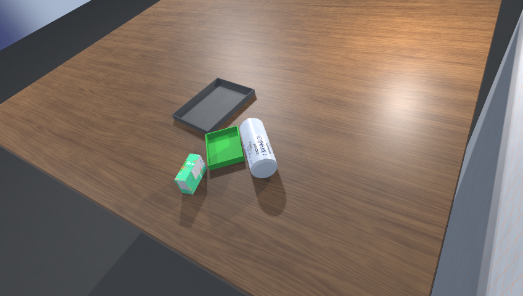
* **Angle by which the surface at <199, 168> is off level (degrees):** 90
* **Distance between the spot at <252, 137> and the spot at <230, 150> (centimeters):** 8.3
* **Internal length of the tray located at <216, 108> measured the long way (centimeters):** 17.1
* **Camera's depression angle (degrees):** 45
